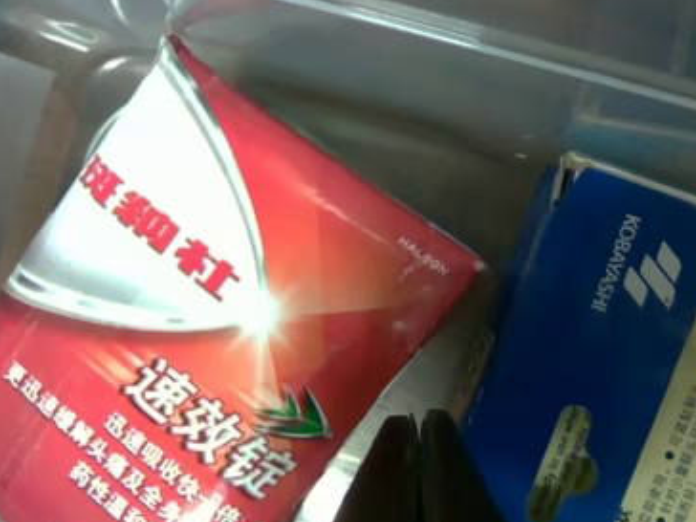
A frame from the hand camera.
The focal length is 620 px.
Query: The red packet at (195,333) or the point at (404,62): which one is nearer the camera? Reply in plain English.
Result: Of the red packet at (195,333) and the point at (404,62), nearest the camera position is the red packet at (195,333).
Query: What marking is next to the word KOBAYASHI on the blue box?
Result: White slanted bars
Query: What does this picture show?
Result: It shows a red and white package and a blue box lying in a clear plastic bin, with dark gripper tips at the bottom edge.
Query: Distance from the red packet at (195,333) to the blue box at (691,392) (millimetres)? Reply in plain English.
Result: The straight-line distance between the blue box at (691,392) and the red packet at (195,333) is 83 mm.
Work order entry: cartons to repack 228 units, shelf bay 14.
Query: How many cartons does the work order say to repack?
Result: 228 units
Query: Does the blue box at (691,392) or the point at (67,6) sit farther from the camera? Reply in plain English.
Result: As for the blue box at (691,392) and the point at (67,6), the farther away is the point at (67,6).
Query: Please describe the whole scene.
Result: A red and white box with Chinese lettering lies tilted on the left inside a clear plastic bin, and a blue box marked KOBAYASHI lies on the right. The dark tips of a gripper show at the bottom edge. Light reflects off the bin and the packaging.
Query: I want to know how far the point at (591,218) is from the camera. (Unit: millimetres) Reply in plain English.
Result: The camera is separated from the point at (591,218) by 100 mm.
